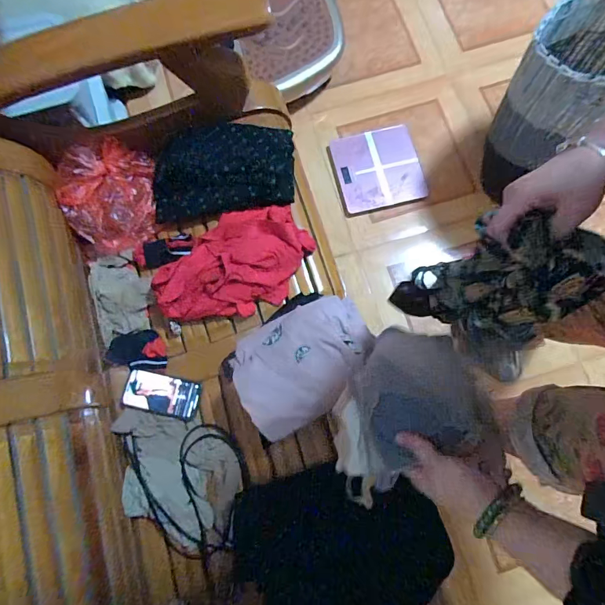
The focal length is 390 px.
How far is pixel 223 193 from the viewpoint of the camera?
2.770 ft

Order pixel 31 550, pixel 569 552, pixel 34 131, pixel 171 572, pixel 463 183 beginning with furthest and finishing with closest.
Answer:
pixel 463 183, pixel 34 131, pixel 171 572, pixel 31 550, pixel 569 552

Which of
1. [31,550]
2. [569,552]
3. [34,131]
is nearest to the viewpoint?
[569,552]

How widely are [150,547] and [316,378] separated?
0.42 metres

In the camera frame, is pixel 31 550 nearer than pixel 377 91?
Yes

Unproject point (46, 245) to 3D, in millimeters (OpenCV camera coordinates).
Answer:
(-515, -115, 778)

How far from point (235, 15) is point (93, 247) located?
53.4cm

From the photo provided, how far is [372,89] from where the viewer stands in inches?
49.04

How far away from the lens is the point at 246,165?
2.723ft

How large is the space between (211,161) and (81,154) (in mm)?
269

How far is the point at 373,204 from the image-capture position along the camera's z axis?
115.7 cm

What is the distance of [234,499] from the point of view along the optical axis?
730 millimetres

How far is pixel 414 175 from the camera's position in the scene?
1174mm

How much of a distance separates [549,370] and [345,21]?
1251mm

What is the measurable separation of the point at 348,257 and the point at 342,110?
1.601 feet

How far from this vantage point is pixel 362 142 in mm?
1196

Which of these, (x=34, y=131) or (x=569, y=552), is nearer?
(x=569, y=552)

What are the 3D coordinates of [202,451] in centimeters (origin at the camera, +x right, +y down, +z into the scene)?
(-19.7, 29.4, 76.3)

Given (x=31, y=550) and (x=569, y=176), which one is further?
(x=31, y=550)

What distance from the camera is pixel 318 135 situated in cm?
120.3

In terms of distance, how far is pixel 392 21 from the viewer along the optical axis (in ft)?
4.25

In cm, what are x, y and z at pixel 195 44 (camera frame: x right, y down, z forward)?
(-19.2, -46.3, 69.5)

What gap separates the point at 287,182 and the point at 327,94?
0.55 meters
